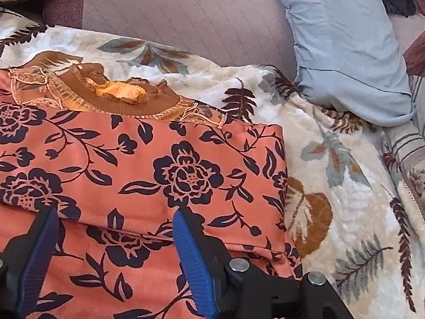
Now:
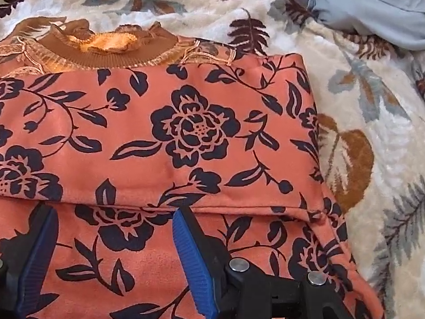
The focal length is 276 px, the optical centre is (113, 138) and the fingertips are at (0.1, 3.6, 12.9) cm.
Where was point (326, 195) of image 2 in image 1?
[287, 241]
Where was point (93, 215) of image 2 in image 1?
[101, 236]
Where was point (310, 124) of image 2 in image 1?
[280, 185]
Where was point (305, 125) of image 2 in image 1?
[276, 185]
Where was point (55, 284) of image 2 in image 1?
[68, 287]
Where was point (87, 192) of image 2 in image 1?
[99, 216]
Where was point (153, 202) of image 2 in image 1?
[152, 231]
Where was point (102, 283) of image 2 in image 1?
[107, 291]
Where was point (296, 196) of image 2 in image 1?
[263, 239]
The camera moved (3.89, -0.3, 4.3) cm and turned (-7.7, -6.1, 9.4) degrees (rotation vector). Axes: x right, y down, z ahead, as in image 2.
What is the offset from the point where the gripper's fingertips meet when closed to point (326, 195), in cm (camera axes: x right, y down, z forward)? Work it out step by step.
Match in image 1: (287, 241)
Lens distortion: too large to triangulate
Depth by eye ≈ 16.4 cm
Right of the camera ≈ 16.5 cm
Down from the camera ≈ 4.4 cm
Offset = (right, down, depth) - fingertips = (16.5, 4.4, 16.4) - (0.1, 3.6, 12.9) = (16.4, 0.8, 3.5) cm
Between the fingers? no
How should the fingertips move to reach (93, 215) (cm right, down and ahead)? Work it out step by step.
Match in image 1: (101, 236)
Lens distortion: small
Corrected for the turn = (101, 236) rotated by (7.7, 6.1, -9.4) degrees = (143, 195)
Disparity in x = 143 - 93 = 50 px
Pixels from centre = 143 - 113 = 30 px
Depth = (focal length × move right - pixels from centre × move ahead) / disparity = (276 × 3.89 - 30 × 4.3) / 50 = (1073.64 - 129) / 50 = 944.64 / 50 = 18.9 cm
Right of the camera ≈ -1.4 cm
Down from the camera ≈ 5.4 cm
Offset = (right, down, depth) - fingertips = (-1.4, 5.4, 18.9) - (0.1, 3.6, 12.9) = (-1.5, 1.8, 6.0) cm
Between the fingers? no
